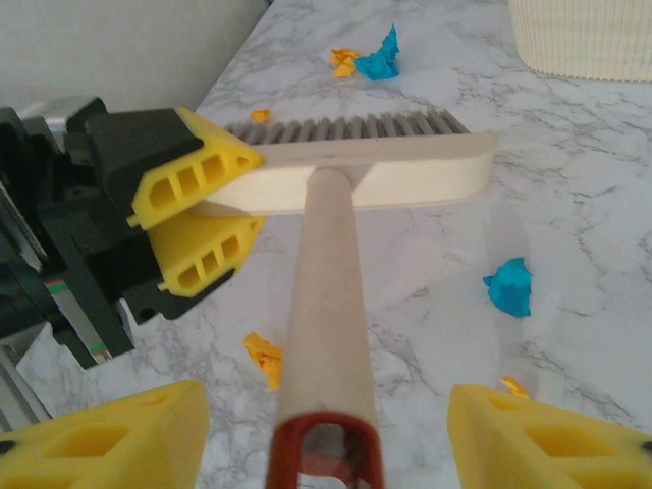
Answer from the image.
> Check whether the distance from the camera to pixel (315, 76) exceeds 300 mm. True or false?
true
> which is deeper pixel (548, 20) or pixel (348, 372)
pixel (548, 20)
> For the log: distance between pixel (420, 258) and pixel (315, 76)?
~317 mm
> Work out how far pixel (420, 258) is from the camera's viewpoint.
~332 mm
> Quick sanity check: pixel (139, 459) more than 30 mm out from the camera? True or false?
true
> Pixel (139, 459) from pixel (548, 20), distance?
~386 mm
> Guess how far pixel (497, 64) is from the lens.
~394 mm
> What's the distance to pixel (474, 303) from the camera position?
~295 mm
